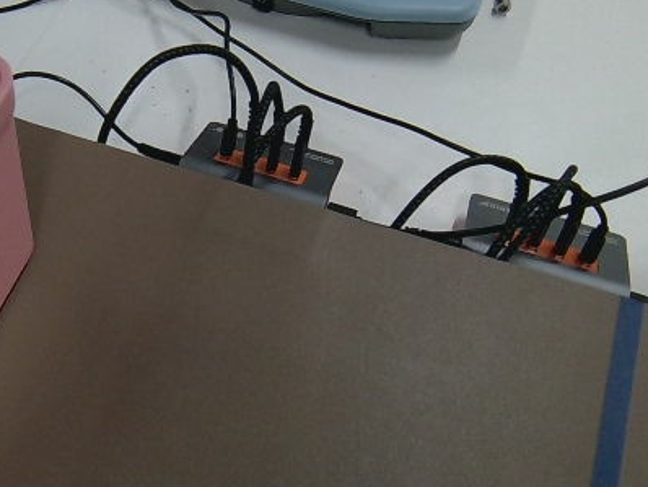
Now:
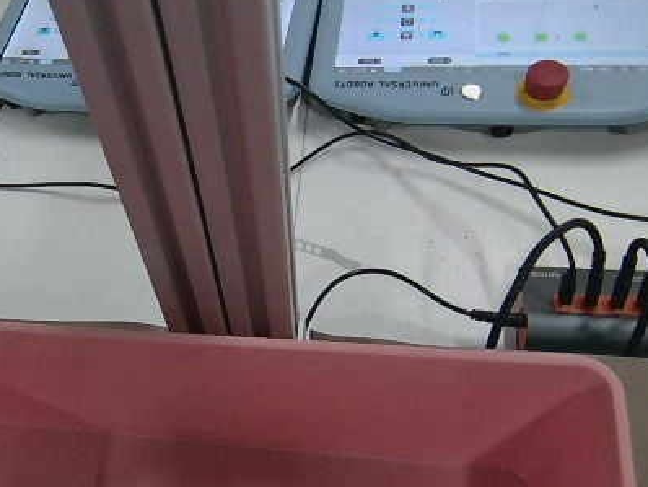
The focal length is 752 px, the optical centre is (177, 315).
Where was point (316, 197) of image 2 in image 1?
[69, 25]
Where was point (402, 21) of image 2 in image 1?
out of view
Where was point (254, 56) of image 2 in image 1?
out of view
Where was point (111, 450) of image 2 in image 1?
out of view
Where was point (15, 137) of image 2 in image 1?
out of view
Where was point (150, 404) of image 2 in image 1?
out of view
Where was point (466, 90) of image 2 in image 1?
out of view
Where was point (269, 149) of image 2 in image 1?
out of view
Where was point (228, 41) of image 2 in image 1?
out of view
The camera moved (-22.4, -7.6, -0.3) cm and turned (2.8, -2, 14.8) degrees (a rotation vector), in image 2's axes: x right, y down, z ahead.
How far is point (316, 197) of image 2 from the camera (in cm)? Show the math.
Match in image 1: (69, 25)
Lens distortion: small
With the camera's turn undone = (69, 25) rotated by (-2.8, 2, -14.8) degrees = (33, 100)
Shift in x = 33 - 316 = -283 px
Pixels from centre = 33 - 177 = -144 px
Depth = (focal length × move right - pixels from centre × move ahead) / shift = (752 × (-22.4) - (-144) × (-0.3)) / (-283) = (-16844.8 - 43.2) / (-283) = -16888 / (-283) = 59.7 cm
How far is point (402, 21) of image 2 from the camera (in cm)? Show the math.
Match in image 1: out of view, so can't triangulate
Estimated depth ≈ 63.4 cm
